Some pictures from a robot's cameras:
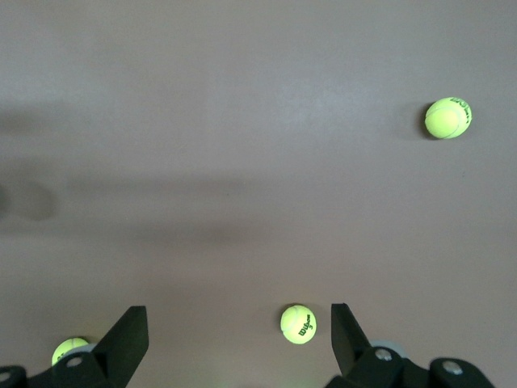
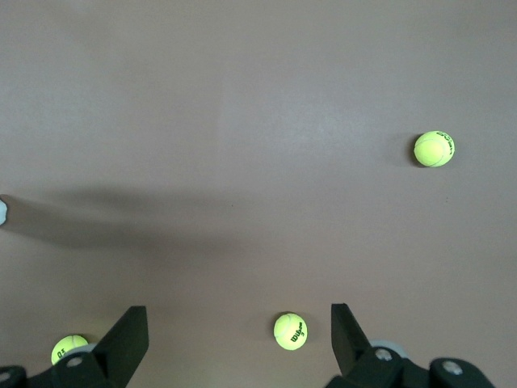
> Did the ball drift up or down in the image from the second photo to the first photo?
Down
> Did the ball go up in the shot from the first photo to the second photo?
Yes
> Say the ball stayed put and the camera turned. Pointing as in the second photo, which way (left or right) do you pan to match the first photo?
Right
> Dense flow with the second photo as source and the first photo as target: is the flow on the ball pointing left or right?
Left
